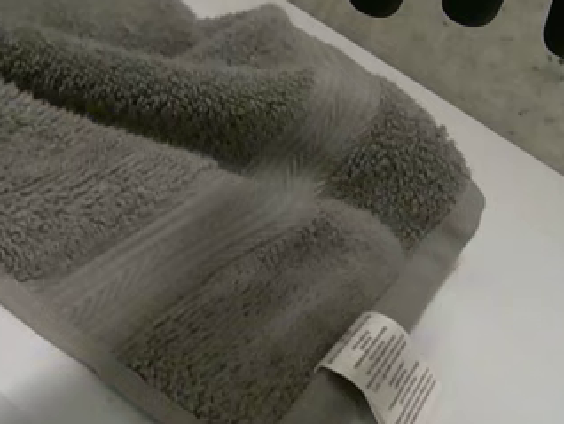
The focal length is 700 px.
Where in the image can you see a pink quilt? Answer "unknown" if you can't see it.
unknown
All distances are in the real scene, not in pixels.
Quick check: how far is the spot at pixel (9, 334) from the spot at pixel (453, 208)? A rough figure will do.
about 205 millimeters
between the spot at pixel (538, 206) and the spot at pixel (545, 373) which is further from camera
the spot at pixel (538, 206)
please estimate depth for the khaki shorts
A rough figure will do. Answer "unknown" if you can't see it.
unknown
